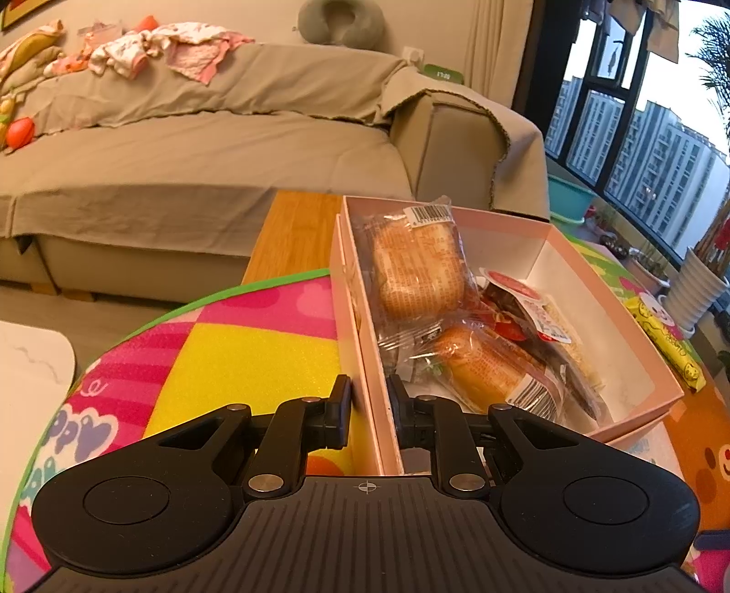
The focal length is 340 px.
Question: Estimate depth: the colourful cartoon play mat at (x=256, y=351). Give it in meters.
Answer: 0.206 m

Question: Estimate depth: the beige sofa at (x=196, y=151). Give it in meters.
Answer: 0.689 m

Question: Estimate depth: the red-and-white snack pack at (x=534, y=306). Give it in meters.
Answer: 0.218 m

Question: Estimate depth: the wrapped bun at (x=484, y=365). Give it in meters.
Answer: 0.180 m

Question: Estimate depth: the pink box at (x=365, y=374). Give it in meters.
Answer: 0.129 m

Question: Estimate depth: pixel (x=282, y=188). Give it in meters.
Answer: 0.646 m

